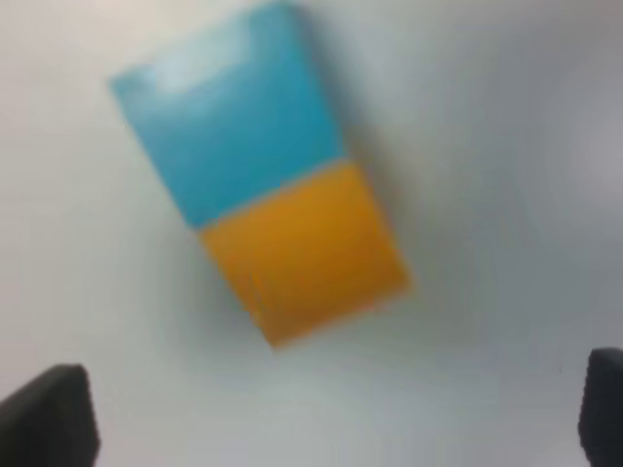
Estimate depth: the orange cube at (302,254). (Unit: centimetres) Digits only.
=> 14.2
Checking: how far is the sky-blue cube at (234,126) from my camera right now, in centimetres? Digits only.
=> 13.1
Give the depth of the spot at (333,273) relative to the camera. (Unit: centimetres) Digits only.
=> 14.4
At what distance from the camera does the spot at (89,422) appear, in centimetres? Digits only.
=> 11.8
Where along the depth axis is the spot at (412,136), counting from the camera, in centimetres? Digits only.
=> 13.6
